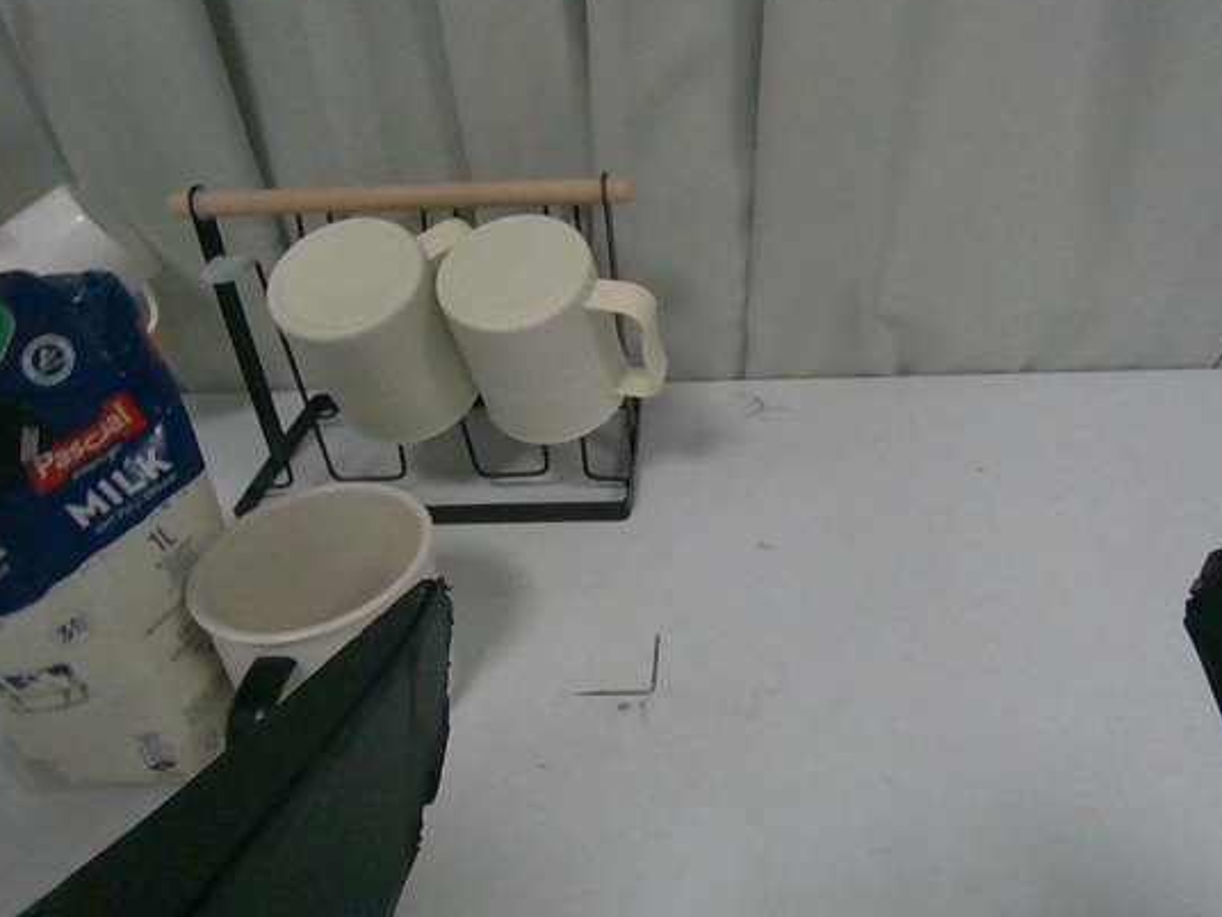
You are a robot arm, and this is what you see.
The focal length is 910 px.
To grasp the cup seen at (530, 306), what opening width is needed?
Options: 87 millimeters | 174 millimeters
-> 87 millimeters
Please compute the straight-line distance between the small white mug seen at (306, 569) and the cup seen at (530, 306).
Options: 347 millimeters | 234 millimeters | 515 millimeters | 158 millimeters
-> 158 millimeters
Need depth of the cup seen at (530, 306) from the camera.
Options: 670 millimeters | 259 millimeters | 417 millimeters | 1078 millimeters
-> 417 millimeters
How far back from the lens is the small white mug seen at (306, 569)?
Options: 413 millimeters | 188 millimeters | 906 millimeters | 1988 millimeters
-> 413 millimeters
